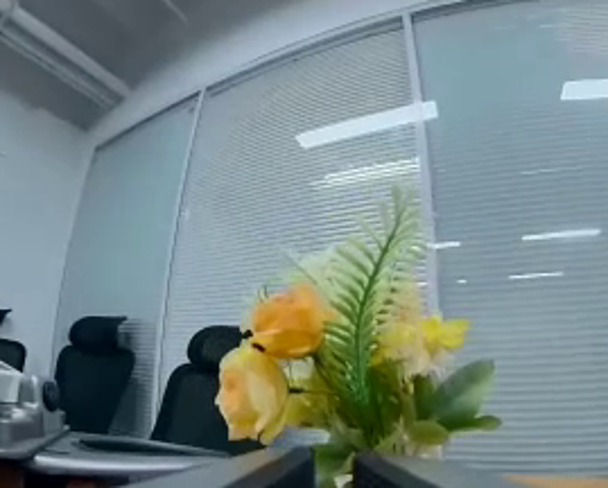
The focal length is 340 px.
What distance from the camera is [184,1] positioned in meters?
2.40

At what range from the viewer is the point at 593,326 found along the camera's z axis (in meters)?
0.66

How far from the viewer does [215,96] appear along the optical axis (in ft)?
5.65

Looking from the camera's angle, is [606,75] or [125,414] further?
[125,414]

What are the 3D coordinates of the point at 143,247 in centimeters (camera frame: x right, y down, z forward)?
(-77.0, 0.6, 158.3)

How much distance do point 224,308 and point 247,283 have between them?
0.424 feet

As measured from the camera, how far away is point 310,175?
4.066 ft

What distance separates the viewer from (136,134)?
2.01m

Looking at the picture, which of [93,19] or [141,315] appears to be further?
[93,19]

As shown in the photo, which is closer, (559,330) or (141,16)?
(559,330)

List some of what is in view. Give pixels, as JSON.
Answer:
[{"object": "flowers", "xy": [337, 346]}]

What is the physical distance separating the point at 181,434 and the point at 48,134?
235.0 centimetres

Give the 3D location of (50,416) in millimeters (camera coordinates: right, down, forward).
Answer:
(-152, 96, 164)

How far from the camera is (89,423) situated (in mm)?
1130

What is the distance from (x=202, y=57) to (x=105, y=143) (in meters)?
0.90

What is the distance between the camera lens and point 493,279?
0.83 m

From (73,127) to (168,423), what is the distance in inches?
93.27

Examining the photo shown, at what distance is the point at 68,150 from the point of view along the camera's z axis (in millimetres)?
2231
